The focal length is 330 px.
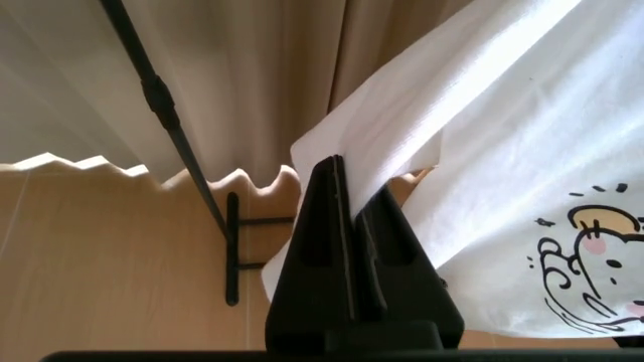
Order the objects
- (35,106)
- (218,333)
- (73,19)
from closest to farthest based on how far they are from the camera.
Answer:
(73,19)
(35,106)
(218,333)

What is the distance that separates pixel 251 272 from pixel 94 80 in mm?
754

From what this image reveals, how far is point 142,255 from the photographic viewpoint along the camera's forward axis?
46.29 inches

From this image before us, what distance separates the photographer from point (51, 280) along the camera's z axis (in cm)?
111.1

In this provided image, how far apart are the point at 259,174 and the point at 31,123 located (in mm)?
692

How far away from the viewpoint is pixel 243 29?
0.665 metres

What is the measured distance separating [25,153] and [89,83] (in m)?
0.605

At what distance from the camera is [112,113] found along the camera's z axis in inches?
35.52

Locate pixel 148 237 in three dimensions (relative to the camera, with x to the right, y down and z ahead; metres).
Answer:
(-0.625, 0.214, 1.207)

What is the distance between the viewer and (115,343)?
1043mm

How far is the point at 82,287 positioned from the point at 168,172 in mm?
480

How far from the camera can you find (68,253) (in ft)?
3.783

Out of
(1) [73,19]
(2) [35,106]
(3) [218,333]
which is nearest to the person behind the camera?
(1) [73,19]

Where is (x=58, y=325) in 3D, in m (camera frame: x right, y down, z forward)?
(-0.833, 0.470, 1.050)

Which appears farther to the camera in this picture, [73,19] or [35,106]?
[35,106]

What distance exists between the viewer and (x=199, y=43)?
0.707 meters

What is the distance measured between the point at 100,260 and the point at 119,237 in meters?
0.096

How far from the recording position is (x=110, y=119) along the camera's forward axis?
926 mm

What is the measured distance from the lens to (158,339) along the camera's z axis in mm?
1061

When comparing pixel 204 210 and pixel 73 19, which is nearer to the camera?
pixel 73 19

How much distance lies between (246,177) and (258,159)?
0.236 metres

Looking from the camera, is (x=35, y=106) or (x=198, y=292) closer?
(x=35, y=106)

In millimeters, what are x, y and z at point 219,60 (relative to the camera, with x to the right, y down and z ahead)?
(-226, -274, 756)
